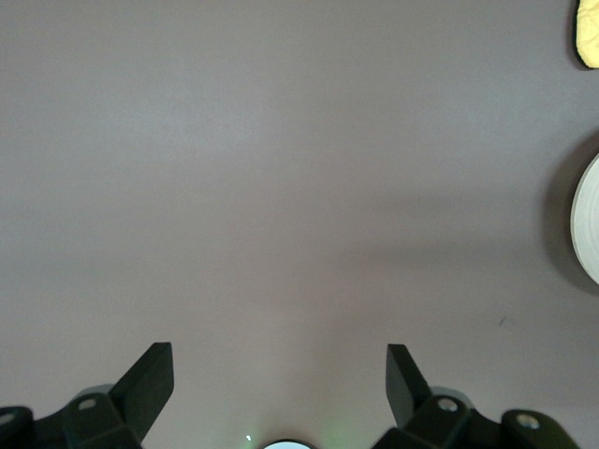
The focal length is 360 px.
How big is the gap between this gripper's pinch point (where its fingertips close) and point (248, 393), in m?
0.578

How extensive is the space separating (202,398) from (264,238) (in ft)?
1.103

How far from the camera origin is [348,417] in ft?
2.240

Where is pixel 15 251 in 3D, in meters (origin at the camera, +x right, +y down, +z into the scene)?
(-0.506, 0.040, 0.634)

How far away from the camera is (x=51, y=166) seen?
23.72 inches

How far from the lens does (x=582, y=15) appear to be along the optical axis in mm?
523

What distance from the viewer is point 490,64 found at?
554 mm

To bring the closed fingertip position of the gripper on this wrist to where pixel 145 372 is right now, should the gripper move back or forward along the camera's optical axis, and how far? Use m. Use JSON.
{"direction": "back", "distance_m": 0.040}

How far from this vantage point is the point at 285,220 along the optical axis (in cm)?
60.9

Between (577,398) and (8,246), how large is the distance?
3.479 ft

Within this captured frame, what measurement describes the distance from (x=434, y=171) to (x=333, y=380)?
41.2cm

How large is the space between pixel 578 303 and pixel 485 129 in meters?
0.350

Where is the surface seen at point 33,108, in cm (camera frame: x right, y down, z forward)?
(-43.8, -19.5, 58.5)

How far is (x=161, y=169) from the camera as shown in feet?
1.963

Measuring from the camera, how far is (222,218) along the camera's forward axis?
612mm

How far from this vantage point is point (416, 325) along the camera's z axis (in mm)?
642

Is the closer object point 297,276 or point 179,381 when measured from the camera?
point 297,276

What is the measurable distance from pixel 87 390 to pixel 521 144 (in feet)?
2.910

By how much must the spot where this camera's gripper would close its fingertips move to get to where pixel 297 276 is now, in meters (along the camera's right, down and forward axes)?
(0.001, 0.021, 0.465)

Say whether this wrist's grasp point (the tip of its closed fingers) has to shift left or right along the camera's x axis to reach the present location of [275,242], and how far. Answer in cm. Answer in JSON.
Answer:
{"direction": "left", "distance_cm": 3.5}

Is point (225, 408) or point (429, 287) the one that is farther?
point (225, 408)

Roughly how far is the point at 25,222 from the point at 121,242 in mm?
169

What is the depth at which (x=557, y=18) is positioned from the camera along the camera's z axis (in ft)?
1.766

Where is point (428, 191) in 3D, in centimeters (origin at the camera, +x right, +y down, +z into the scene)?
(20.6, -6.1, 59.4)

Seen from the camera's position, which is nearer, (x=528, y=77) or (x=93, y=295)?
(x=528, y=77)
